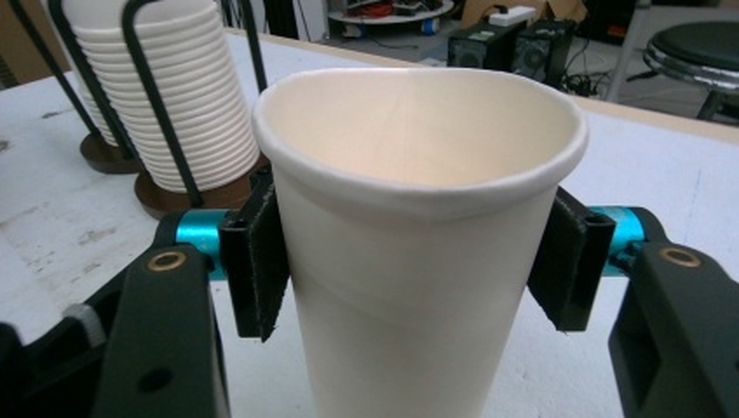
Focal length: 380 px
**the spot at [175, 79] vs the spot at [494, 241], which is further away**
the spot at [175, 79]

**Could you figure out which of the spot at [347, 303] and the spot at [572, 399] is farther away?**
the spot at [572, 399]

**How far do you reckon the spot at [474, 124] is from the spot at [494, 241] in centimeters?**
4.2 centimeters

